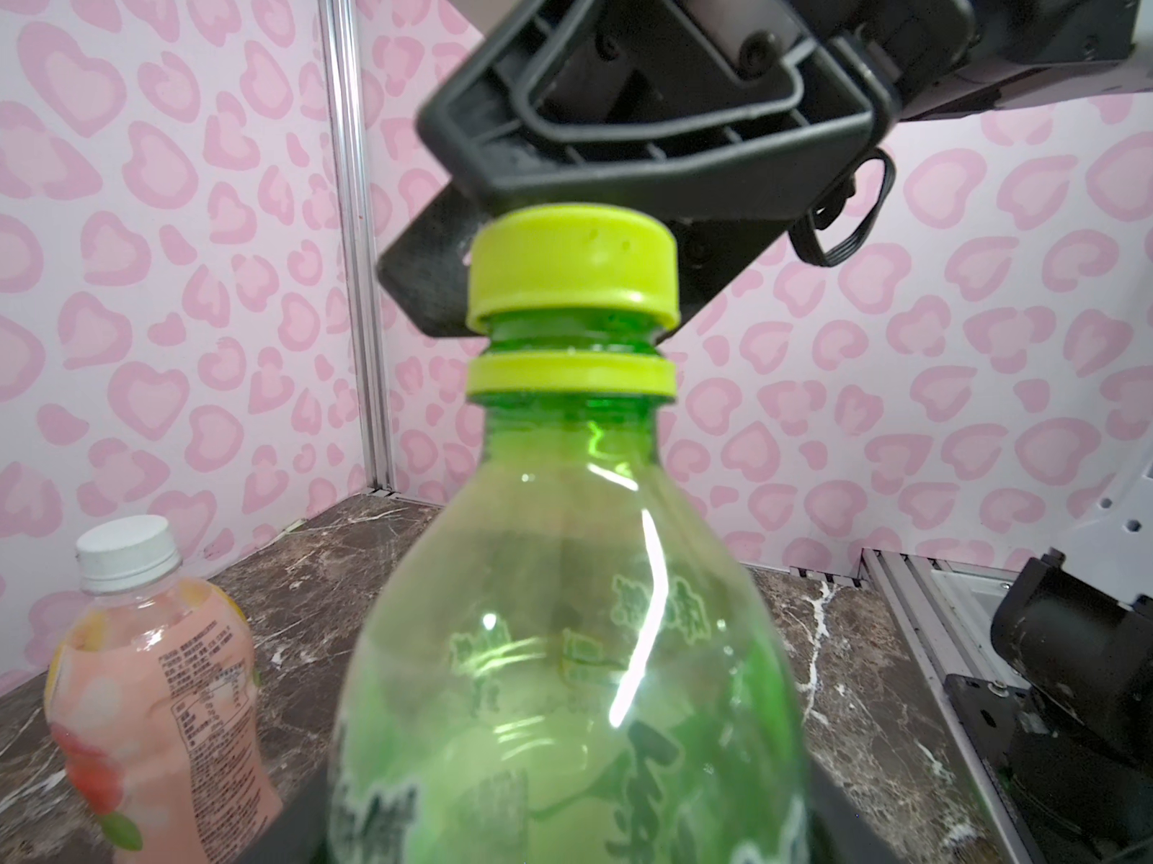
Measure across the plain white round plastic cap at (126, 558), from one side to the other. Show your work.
Physical span ≈ 3.0 cm
Edges: (116, 520), (135, 588)
Span in pixels = sqrt((135 - 116)^2 + (588 - 520)^2) = 71 px
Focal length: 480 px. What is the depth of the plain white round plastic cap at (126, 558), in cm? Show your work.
Depth = focal length * physical span / span in pixels = 480 * 3.0 / 71 = 20.3 cm
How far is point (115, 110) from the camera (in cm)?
45.5
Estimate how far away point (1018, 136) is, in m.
0.48
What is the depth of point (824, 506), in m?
0.62
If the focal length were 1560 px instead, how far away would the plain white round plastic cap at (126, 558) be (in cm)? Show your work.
Depth = focal length * physical span / span in pixels = 1560 * 3.0 / 71 = 65.9 cm
